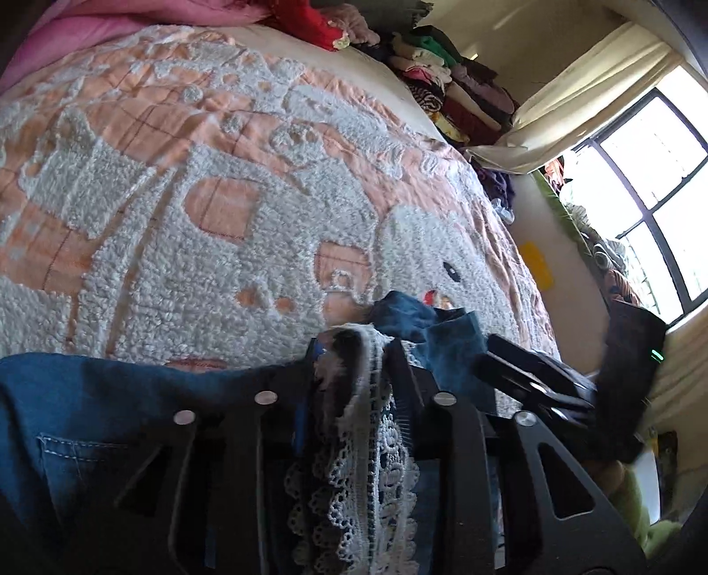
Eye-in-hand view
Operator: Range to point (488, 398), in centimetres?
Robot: 18.2 cm.
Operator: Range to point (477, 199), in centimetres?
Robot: 54.9 cm.
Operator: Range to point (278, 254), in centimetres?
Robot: 16.2 cm.
